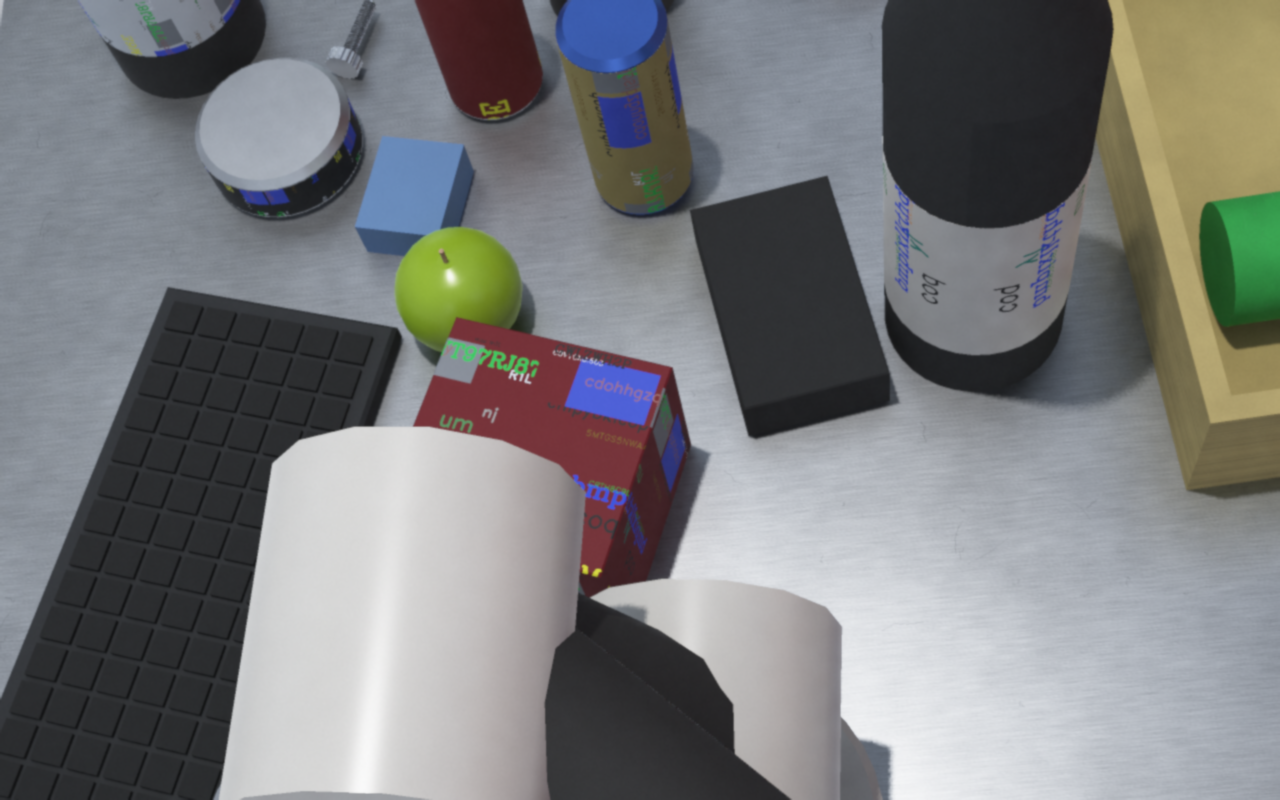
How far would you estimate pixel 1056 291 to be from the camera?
32.87 inches

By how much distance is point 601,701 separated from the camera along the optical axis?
0.575 metres

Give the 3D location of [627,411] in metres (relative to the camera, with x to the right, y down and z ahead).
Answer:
(-0.006, 0.005, 0.818)

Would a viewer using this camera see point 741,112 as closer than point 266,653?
No

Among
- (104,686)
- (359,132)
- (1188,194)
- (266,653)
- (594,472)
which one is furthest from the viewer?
(359,132)

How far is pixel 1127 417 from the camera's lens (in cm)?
88.1

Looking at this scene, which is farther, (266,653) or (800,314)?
(800,314)

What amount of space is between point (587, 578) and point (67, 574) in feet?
0.907

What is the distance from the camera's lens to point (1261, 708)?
81.3cm

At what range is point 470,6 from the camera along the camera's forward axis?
91.0cm

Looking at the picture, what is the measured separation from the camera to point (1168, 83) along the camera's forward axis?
95.5 centimetres

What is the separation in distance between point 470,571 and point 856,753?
292 mm

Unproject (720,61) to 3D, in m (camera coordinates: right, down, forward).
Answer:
(0.044, -0.184, 1.000)

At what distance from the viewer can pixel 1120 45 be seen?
88.4 centimetres

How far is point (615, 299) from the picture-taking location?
0.944 m

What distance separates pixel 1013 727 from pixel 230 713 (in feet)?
1.179

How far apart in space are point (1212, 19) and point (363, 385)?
1.589ft
